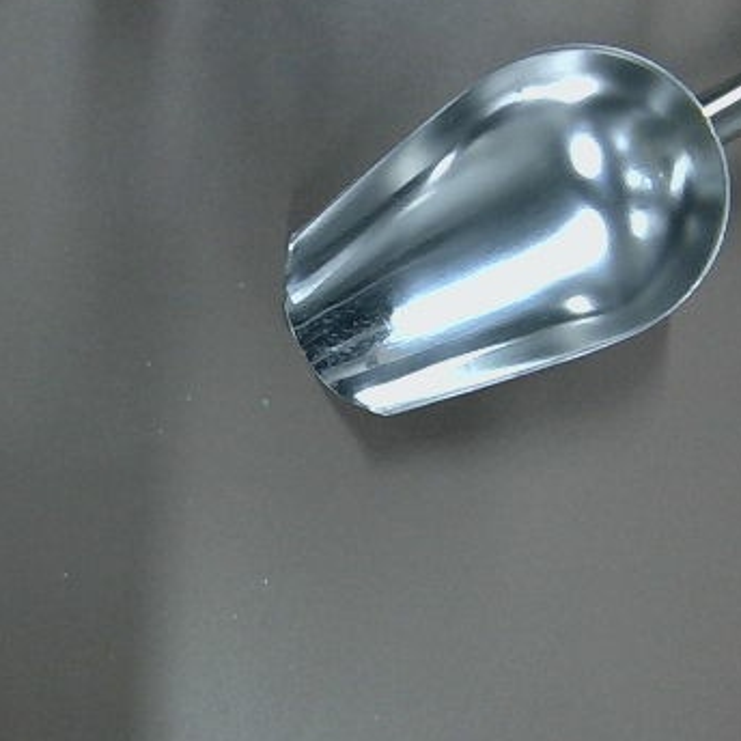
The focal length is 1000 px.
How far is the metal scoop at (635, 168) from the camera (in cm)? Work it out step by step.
Physical span ≈ 8.7 cm
Edge pixels: (586, 45), (686, 297)
Span in the image = sqrt((686 - 586)^2 + (297 - 45)^2) = 271 px
Depth = focal length * physical span / span in the image = 1000 * 8.7 / 271 = 32.1 cm
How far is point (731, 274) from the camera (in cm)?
35.6
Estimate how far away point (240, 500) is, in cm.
35.1
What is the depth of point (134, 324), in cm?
35.4
